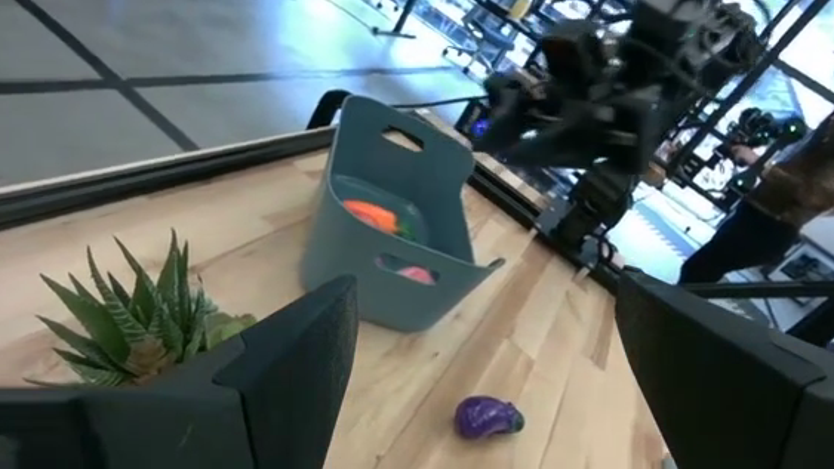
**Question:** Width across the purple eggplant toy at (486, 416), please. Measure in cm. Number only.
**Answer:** 3

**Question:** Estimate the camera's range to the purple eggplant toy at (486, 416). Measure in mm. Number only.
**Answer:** 422

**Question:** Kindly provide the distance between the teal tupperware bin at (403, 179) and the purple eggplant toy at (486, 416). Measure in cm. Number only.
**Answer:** 34

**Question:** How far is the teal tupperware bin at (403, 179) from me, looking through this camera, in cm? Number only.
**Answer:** 67

